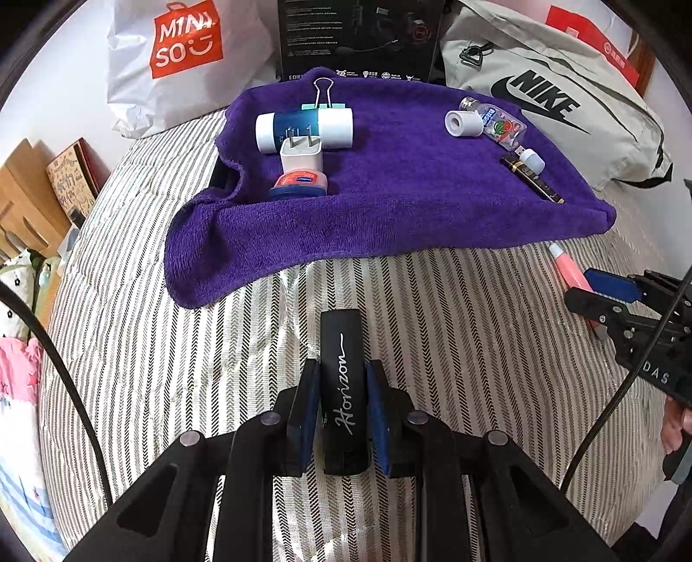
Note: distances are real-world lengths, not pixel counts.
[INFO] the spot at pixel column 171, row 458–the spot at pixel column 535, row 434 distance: 17.0 centimetres
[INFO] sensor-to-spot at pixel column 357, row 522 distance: 9.3 centimetres
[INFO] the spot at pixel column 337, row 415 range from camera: 10.6 centimetres
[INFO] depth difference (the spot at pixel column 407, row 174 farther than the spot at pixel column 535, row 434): 7.5 centimetres
